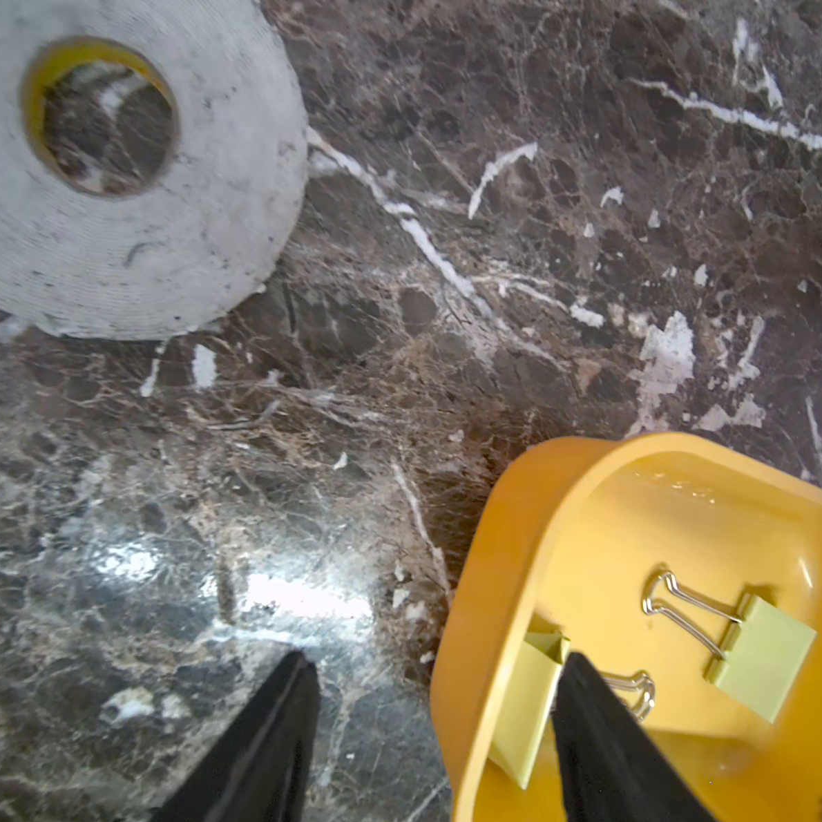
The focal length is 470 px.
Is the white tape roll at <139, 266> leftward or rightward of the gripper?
It's left for the white tape roll at <139, 266>.
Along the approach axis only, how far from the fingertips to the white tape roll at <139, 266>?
Around 0.087 m to go.
